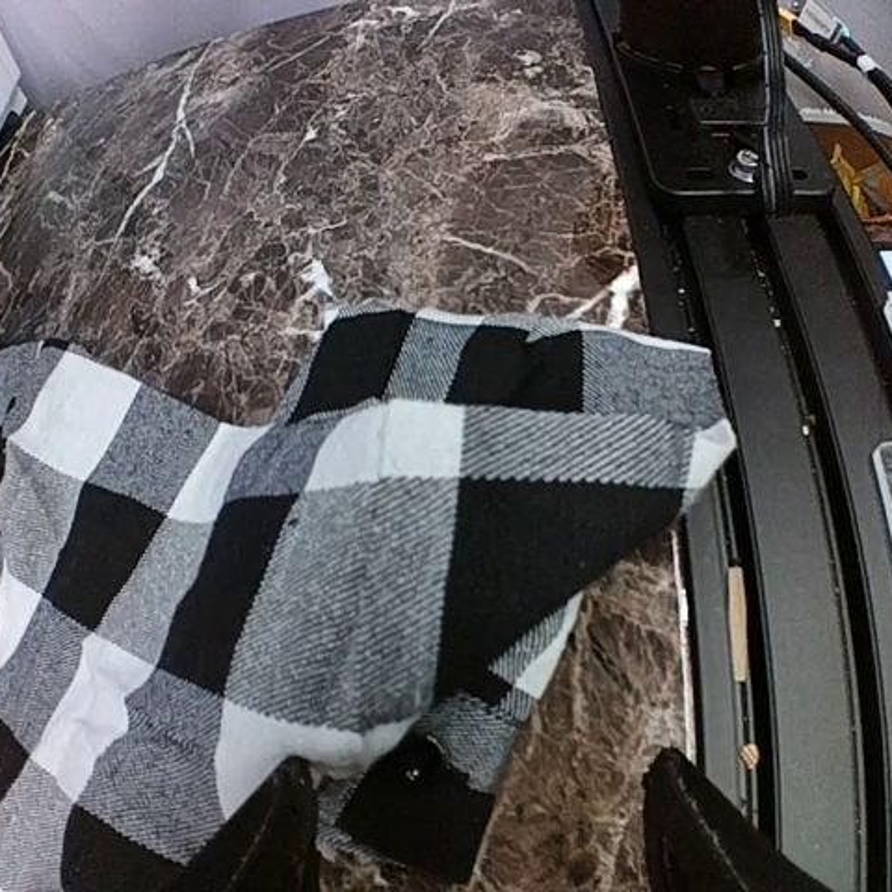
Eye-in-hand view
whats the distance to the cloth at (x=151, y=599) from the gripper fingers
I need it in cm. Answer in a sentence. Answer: Distance from the claw tips to the cloth at (x=151, y=599) is estimated at 9.9 centimeters.
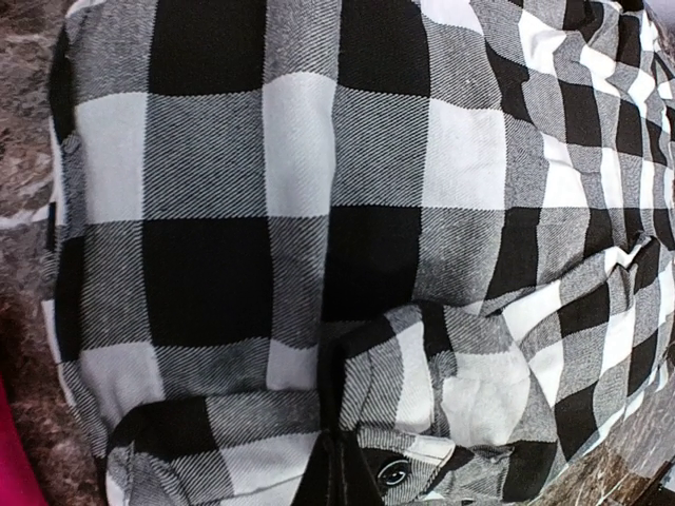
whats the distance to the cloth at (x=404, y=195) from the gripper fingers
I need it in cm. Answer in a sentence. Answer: Distance from the claw tips to the cloth at (x=404, y=195) is estimated at 8.4 centimeters.
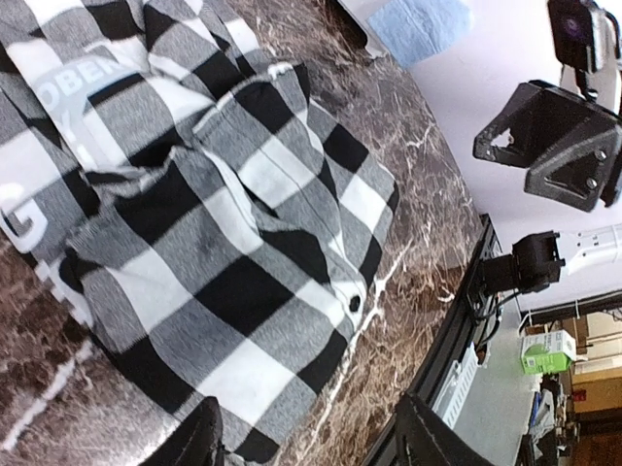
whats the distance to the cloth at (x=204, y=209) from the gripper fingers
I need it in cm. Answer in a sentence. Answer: Distance from the claw tips to the cloth at (x=204, y=209) is estimated at 12.2 centimeters.
